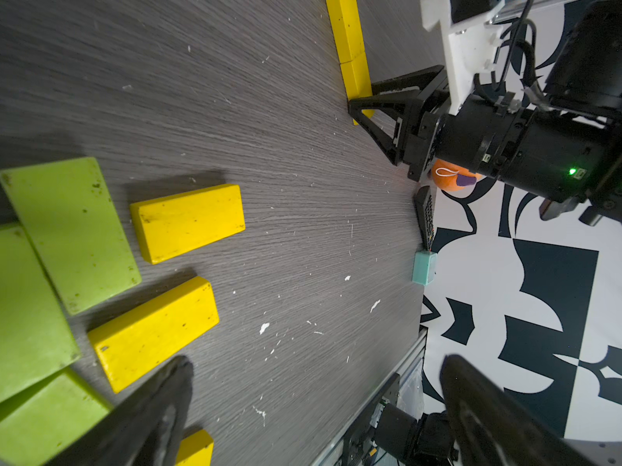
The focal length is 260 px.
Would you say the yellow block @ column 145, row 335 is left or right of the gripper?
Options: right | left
left

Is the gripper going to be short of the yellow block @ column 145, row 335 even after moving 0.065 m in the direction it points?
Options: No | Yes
No

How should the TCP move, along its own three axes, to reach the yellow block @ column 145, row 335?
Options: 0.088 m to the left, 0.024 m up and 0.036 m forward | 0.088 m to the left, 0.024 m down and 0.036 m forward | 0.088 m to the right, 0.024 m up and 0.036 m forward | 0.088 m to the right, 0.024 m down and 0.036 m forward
0.088 m to the left, 0.024 m down and 0.036 m forward

